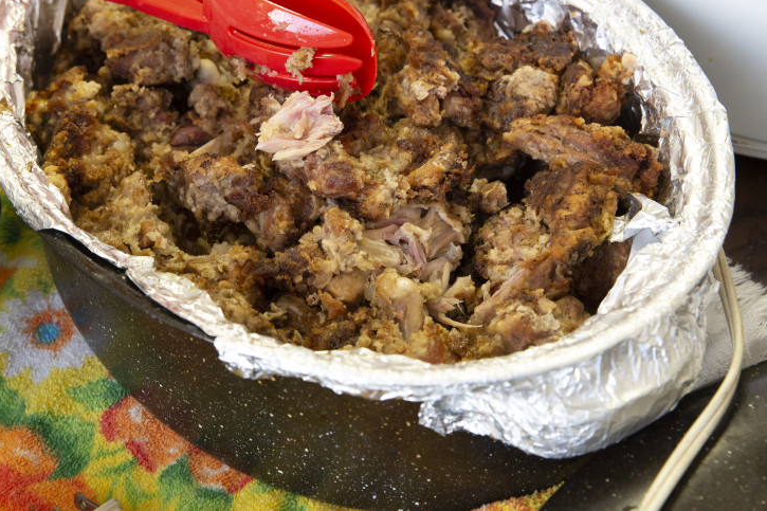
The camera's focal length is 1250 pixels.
the shredded meat at pixel (355,178) z-depth (mm) = 595
